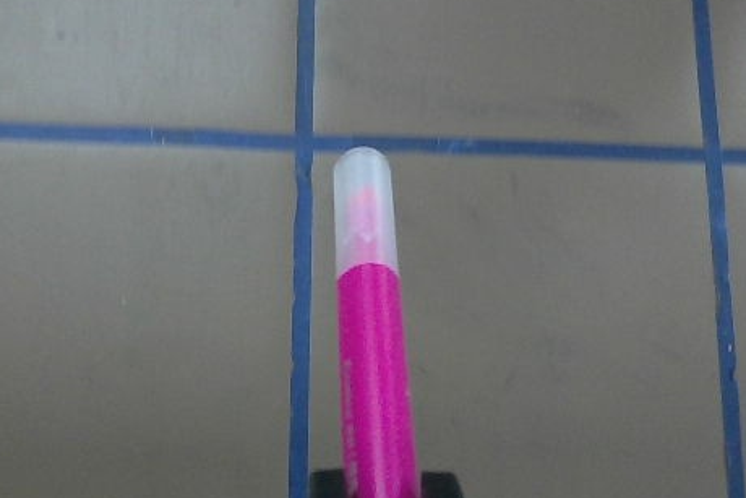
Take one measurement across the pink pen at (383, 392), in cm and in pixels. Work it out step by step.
Actual size ≈ 1.4 cm
Endpoints: (343, 395), (409, 391)
Size in the image = √((409 − 343)² + (395 − 391)²) = 66 px
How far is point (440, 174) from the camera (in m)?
0.429
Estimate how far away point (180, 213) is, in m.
0.415
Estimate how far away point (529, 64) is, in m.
0.443
